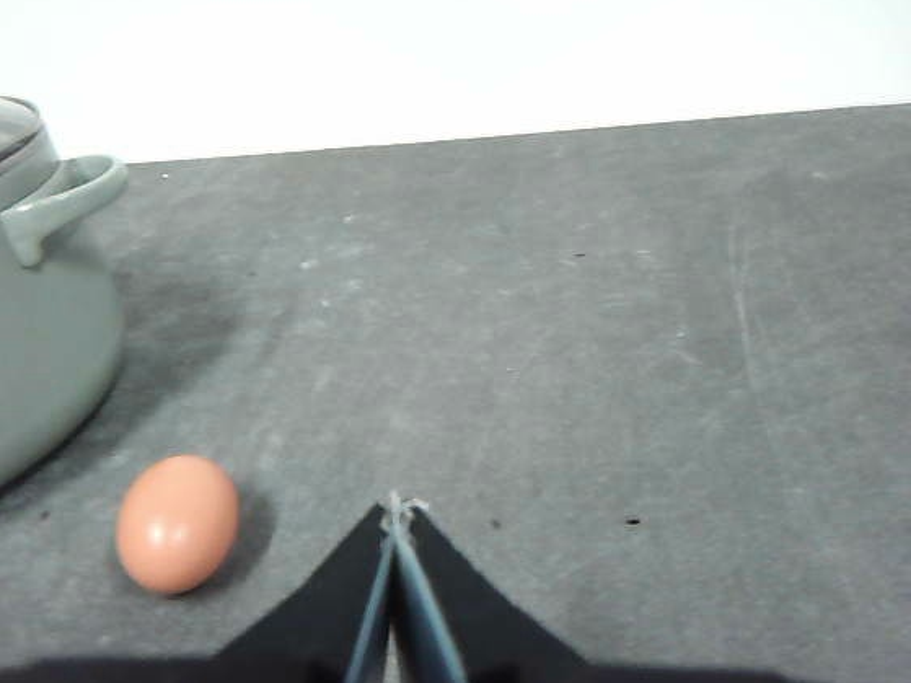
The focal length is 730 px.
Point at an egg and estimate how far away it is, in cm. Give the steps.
Pixel: (178, 517)
Edges: (177, 457), (177, 592)
Apparent size = 592 - 457 = 135 px
Real size ≈ 5.2 cm
Depth = focal length × real size / apparent size = 730 × 5.2 / 135 = 28.1 cm
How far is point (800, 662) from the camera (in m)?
0.227
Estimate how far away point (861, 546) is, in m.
0.261
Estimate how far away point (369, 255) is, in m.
0.514
